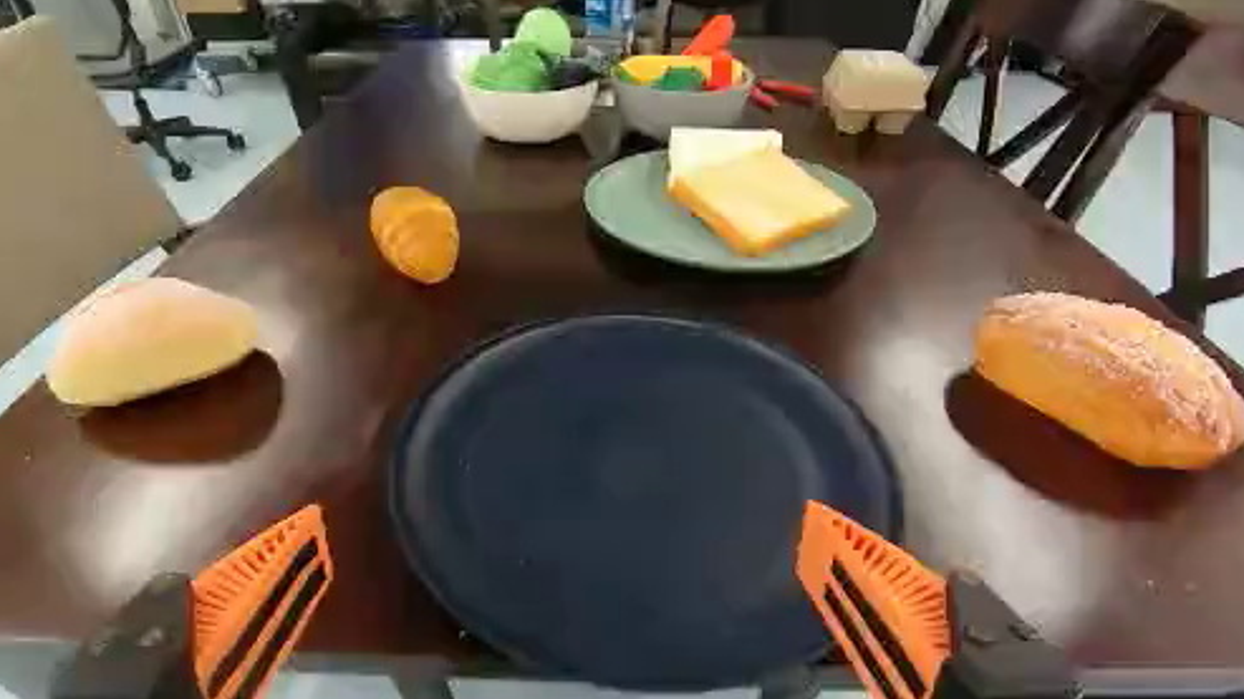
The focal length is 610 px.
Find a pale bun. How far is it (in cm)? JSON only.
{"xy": [155, 341], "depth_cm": 34.4}
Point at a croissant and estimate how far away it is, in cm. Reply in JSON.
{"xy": [417, 233], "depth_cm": 46.6}
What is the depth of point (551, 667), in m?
0.230
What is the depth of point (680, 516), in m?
0.299
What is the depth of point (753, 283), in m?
0.471
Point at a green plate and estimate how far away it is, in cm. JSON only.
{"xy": [831, 243], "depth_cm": 49.6}
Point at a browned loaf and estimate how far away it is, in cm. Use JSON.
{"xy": [1114, 382], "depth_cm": 31.2}
